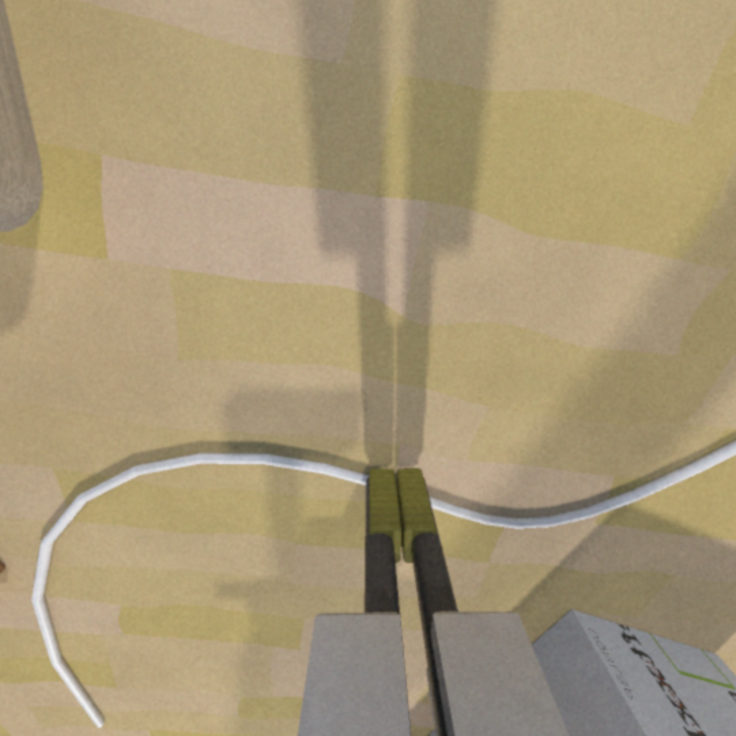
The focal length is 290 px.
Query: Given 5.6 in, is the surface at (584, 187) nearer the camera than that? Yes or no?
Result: yes
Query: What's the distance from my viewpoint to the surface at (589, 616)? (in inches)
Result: ~6.4 in
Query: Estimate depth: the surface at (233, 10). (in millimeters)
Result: ~74 mm
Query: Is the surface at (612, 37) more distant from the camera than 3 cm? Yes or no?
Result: yes
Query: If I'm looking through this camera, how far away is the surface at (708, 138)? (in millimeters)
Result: ~85 mm
